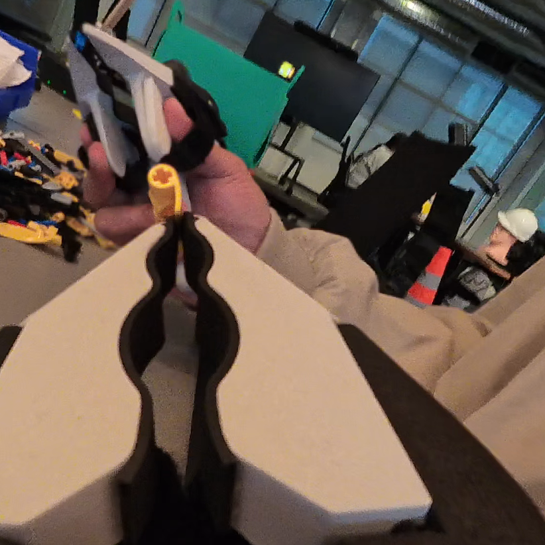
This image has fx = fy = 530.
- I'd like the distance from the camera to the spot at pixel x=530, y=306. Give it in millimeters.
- 393 millimeters
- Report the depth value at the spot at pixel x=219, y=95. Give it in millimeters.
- 1482 millimeters
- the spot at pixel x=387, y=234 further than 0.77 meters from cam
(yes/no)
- yes
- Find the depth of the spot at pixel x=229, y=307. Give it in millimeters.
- 101 millimeters
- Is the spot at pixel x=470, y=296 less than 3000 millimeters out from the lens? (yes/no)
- no
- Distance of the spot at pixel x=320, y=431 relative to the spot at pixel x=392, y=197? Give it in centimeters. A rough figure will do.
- 142 centimeters
